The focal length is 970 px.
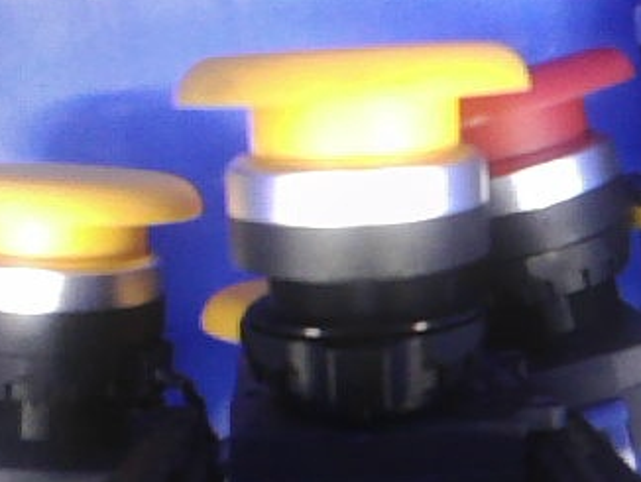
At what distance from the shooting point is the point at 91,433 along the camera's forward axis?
0.131m

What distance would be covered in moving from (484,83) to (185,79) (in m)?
0.033

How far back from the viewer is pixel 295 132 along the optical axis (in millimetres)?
105

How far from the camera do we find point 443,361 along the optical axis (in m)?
0.107

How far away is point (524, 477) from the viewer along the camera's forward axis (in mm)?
107

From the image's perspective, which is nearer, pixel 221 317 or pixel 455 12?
pixel 221 317

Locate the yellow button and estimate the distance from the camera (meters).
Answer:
[349,87], 0.100 meters

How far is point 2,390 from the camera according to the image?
0.129 m

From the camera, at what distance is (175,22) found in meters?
0.158

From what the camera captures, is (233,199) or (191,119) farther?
(191,119)

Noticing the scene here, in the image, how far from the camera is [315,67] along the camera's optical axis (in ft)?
0.331

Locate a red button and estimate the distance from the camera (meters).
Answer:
(551, 95), 0.120 meters

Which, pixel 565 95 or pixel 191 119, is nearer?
pixel 565 95

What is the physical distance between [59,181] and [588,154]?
6.7 centimetres

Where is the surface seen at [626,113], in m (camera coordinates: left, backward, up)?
(-0.050, -0.157, 0.021)

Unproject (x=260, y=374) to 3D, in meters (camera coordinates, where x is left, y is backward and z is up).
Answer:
(0.007, -0.114, -0.016)

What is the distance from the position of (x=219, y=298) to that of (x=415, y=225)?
4.4cm

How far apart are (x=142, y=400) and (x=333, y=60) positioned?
59 mm

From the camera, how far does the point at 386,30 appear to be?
15.7cm
